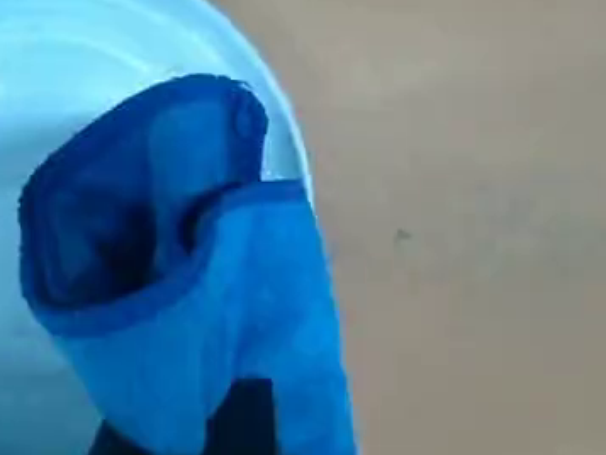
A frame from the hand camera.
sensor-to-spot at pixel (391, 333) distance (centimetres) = 28
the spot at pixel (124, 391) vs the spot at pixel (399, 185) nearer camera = spot at pixel (124, 391)
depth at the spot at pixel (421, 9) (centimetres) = 27
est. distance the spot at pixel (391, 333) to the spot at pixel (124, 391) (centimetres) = 19
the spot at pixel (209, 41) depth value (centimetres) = 24
